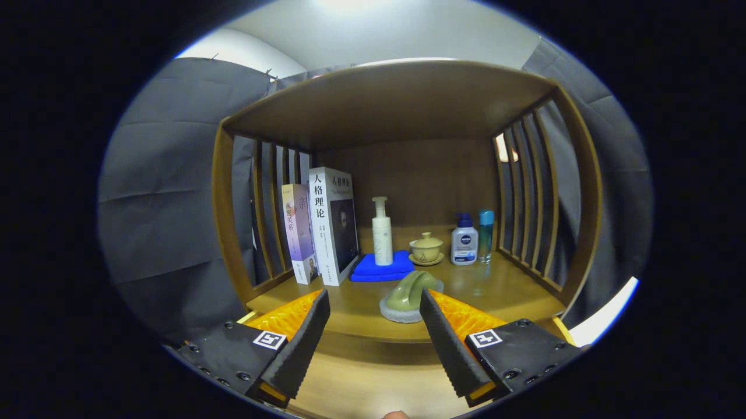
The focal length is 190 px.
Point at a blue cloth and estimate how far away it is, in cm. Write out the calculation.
Pixel: (369, 272)
Edges: (354, 270), (412, 264)
Size in pixels = sqrt((412 - 354)**2 + (270 - 264)**2) = 58 px
Real size ~ 12.5 cm
Depth = focal length * real size / size in pixels = 190 * 12.5 / 58 = 40.9 cm
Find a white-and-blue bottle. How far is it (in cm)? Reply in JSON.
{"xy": [464, 237], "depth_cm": 39.8}
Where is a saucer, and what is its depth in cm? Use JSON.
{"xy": [439, 259], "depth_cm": 43.1}
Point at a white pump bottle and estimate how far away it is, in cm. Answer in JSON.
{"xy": [382, 222], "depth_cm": 43.2}
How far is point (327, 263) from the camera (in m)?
0.356
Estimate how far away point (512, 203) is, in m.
0.363
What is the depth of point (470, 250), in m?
0.398
